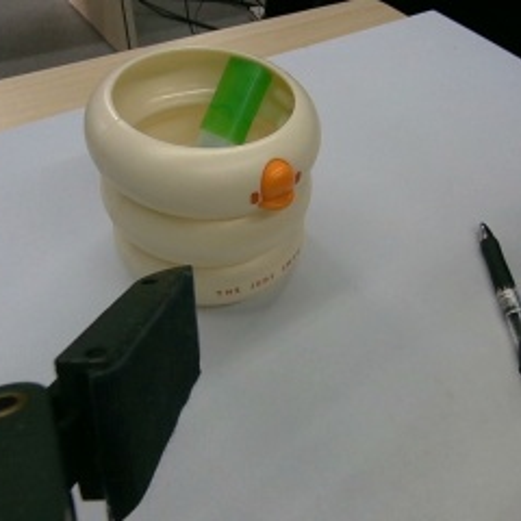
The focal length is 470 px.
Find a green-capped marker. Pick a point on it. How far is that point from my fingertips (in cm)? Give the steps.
Where the fingertips would meet: at (363, 292), depth ~ 11.4 cm
Green-capped marker: at (244, 81), depth ~ 22.9 cm
Forward = object depth - fingertip depth = 22.9 - 11.4 = 11.5 cm
Right of the fingertips ~ -4.8 cm
Down from the fingertips ~ -9.5 cm
Total distance = sqrt(forward**2 + right**2 + down**2) = sqrt(11.5**2 + (-4.8)**2 + (-9.5)**2) = 15.7 cm
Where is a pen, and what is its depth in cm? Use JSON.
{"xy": [500, 276], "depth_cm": 28.3}
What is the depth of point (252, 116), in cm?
23.5
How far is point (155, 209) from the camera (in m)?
0.194
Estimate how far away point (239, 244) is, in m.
0.212
